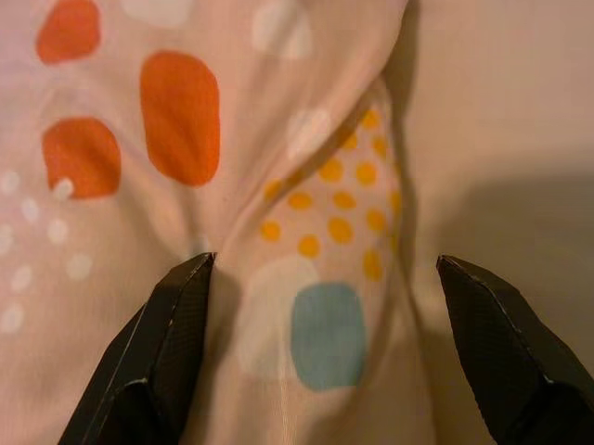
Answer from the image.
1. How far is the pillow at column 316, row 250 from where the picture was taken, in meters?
approximately 0.100 meters
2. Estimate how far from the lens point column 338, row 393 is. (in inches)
approximately 3.5 inches
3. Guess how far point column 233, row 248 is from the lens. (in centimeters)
approximately 10.0 centimeters
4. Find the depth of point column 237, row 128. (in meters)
approximately 0.106 meters
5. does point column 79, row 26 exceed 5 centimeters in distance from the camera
yes
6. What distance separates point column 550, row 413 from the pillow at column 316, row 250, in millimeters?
approximately 58 millimeters
